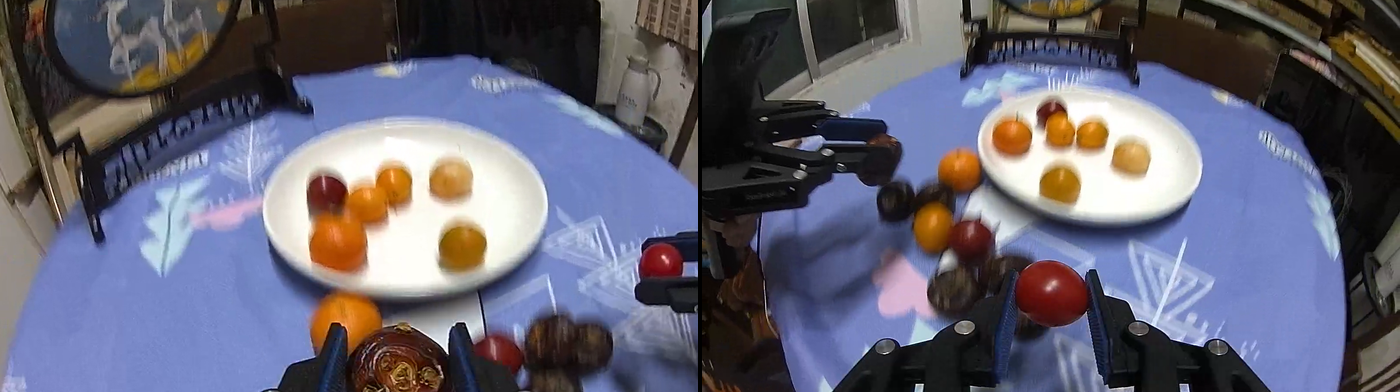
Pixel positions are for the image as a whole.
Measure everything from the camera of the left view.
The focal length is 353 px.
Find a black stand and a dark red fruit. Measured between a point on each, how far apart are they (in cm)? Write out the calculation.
Black stand: at (141, 8), depth ≈ 29.5 cm
Dark red fruit: at (326, 191), depth ≈ 30.1 cm
Difference in the image plane ≈ 39.1 cm
Depth difference = 30.1 - 29.5 = 0.6 cm
Distance = sqrt(difference in the image plane^2 + depth difference^2) = sqrt(39.1^2 + 0.6^2) = 39.1 cm
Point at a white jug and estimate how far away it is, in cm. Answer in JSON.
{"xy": [635, 91], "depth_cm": 108.3}
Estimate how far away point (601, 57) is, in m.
1.285
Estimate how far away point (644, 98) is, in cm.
108.5
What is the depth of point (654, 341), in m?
0.208
